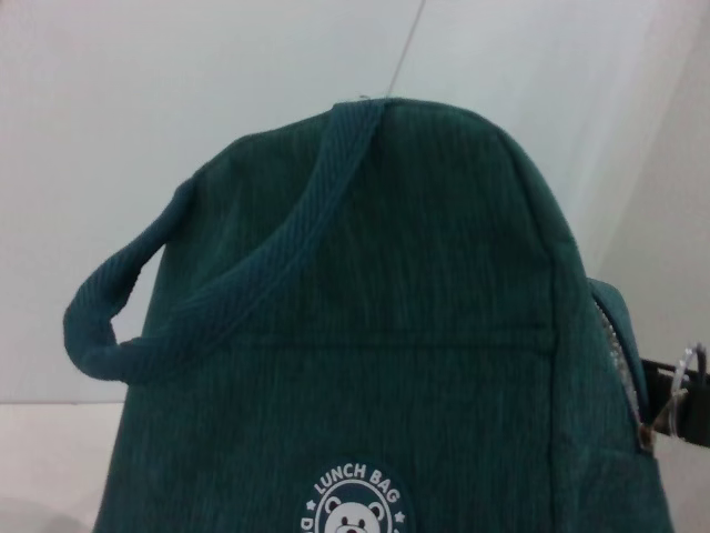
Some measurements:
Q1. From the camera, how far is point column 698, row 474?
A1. 126.0 centimeters

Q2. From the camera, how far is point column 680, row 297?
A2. 133.1 centimeters

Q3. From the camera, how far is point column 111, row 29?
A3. 40.8 centimeters

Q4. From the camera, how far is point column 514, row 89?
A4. 84.3 centimeters

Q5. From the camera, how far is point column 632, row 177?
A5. 138.2 centimeters

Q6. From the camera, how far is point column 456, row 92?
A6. 73.9 centimeters

